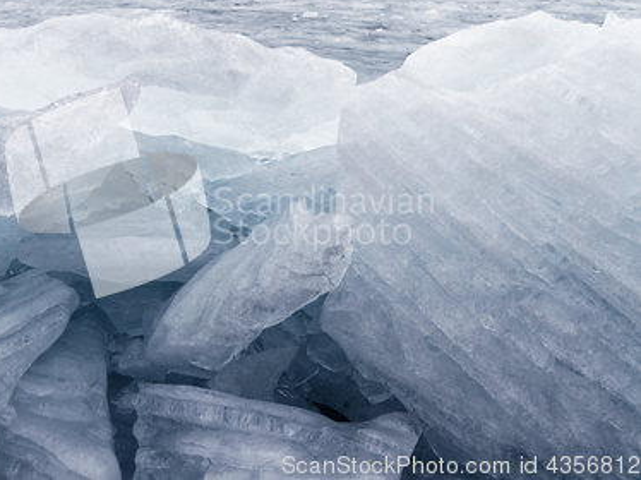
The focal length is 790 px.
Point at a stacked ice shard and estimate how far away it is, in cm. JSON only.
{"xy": [251, 290], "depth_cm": 149.0}
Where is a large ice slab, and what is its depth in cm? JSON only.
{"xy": [148, 52], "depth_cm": 233.0}
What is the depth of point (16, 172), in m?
1.673
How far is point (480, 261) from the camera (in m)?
1.524
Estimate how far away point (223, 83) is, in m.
2.239
